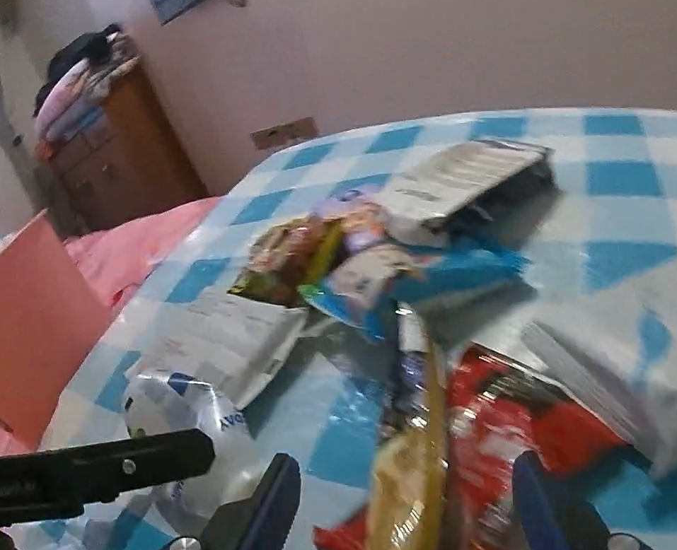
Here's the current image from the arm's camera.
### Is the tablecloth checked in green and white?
No, its checks are blue and white.

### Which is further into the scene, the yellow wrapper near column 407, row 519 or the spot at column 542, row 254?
The spot at column 542, row 254 sits farther back.

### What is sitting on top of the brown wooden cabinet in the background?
A pile of clothes or fabric

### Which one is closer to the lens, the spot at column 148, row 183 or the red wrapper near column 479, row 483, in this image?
The red wrapper near column 479, row 483 sits closer.

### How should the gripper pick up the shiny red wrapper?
Pinch a raised fold or edge gently, since the thin crinkly material can slip or tear.

